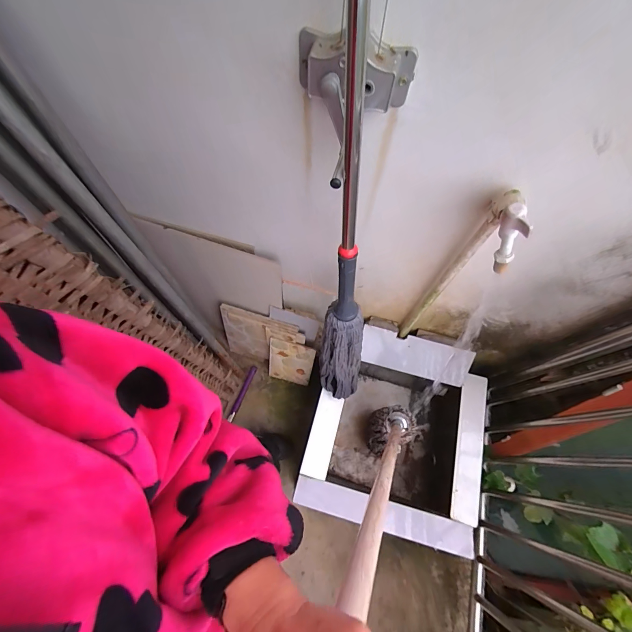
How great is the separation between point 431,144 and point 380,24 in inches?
6.87

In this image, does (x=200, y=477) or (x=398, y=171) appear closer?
(x=200, y=477)

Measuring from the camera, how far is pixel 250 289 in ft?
2.880

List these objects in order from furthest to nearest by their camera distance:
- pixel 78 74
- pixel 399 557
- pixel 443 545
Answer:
pixel 399 557 → pixel 443 545 → pixel 78 74

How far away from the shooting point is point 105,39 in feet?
1.358

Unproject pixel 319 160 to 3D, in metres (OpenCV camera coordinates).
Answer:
(0.007, -0.285, 0.572)

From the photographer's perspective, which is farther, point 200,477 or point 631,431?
point 631,431

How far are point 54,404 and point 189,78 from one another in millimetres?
473

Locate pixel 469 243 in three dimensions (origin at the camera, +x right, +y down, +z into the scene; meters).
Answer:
(0.272, -0.128, 0.554)

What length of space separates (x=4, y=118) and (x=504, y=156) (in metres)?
0.630

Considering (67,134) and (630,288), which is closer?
(67,134)

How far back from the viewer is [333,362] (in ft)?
2.598

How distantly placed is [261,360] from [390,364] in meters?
0.456

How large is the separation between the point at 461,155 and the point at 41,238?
0.587 metres

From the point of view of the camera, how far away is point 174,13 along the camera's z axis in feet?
1.074

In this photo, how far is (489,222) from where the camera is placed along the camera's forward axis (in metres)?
0.499

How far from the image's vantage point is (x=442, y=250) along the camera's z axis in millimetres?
601

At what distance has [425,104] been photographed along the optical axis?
1.325 ft

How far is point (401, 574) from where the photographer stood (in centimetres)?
95.5

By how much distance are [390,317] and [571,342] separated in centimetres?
43.0

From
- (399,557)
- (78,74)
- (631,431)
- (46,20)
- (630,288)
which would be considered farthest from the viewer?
(399,557)

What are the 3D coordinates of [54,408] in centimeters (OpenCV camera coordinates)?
(-13.9, 4.9, 16.6)

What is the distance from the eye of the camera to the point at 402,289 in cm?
76.8
